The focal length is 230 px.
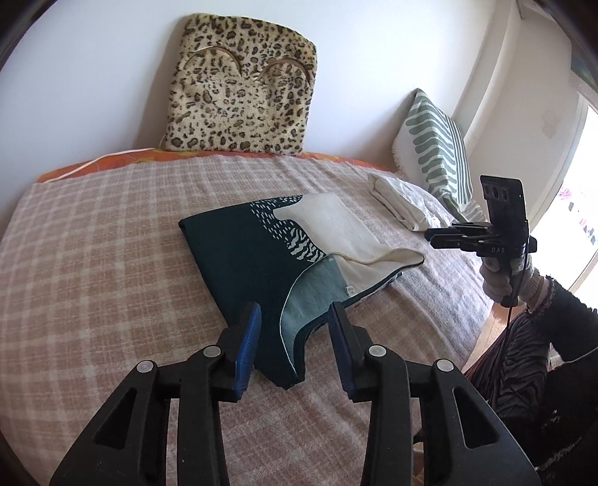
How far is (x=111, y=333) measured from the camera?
0.15 metres

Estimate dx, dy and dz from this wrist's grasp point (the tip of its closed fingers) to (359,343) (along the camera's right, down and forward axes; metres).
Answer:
(0.026, 0.003, -0.048)

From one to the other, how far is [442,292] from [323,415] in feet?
1.01

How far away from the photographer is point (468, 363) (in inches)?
9.83

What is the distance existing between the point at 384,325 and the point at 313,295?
0.352 ft

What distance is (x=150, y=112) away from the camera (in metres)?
0.41

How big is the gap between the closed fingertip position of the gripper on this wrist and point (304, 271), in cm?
11.6

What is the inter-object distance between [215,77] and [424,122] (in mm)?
842

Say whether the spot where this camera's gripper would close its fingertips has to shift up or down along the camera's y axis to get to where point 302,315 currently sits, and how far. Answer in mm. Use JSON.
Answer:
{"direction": "down", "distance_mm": 28}

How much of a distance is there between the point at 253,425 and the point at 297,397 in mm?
46

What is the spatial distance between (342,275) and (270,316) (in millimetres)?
104

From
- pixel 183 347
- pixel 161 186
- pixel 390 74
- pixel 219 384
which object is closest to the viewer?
pixel 219 384

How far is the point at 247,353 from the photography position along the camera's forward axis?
0.266ft

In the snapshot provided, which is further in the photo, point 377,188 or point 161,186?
point 377,188

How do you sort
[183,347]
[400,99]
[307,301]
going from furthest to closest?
[400,99]
[307,301]
[183,347]

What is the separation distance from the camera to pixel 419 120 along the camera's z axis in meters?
0.78

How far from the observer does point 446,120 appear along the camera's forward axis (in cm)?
87.9

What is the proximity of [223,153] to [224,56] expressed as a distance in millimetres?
245

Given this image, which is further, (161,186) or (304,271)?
(161,186)

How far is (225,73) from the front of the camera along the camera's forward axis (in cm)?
39.8

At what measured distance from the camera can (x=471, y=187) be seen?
3.324 feet

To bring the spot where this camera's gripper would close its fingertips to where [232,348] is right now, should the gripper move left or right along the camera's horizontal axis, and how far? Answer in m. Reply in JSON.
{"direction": "left", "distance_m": 0.023}

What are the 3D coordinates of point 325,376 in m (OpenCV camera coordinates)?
(0.029, 0.122, 0.192)

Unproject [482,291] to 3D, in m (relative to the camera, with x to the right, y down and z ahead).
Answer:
(0.459, 0.106, 0.416)

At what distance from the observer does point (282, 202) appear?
31.9 centimetres

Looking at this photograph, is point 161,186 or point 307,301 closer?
point 307,301

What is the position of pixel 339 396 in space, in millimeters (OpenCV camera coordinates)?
(42, 139, 179)
